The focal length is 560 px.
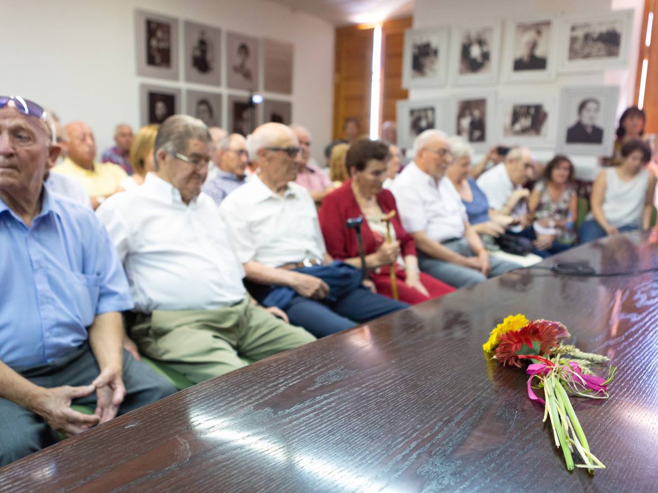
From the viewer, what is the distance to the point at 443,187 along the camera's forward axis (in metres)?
3.97

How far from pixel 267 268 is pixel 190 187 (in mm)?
527

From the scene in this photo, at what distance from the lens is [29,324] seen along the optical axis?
1.60 metres

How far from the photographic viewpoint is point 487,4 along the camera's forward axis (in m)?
6.61

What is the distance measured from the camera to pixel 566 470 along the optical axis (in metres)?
0.82

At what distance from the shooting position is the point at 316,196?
4.60 m

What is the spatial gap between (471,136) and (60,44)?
474cm

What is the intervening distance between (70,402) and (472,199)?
3605mm

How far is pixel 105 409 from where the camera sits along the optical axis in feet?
5.40

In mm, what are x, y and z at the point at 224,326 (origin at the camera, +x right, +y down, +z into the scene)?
(-394, 303, 2133)

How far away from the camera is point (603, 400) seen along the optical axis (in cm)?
107

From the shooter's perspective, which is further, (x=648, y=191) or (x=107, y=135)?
(x=107, y=135)

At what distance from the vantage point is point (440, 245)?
3.66 meters

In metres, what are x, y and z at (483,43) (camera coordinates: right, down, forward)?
(1.82, -2.39, 6.64)

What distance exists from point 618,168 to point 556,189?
1.94 feet

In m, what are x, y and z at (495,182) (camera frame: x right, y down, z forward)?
(1.51, -0.58, 5.09)

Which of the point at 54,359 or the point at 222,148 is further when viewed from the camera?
the point at 222,148

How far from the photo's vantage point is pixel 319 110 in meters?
9.46

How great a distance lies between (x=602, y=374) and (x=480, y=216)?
341 cm

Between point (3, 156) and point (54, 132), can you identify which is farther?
point (54, 132)

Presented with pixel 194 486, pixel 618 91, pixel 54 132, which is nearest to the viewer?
pixel 194 486

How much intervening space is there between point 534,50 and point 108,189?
4769mm

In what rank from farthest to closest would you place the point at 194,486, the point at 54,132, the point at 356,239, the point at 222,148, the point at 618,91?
the point at 618,91 > the point at 222,148 > the point at 356,239 > the point at 54,132 > the point at 194,486
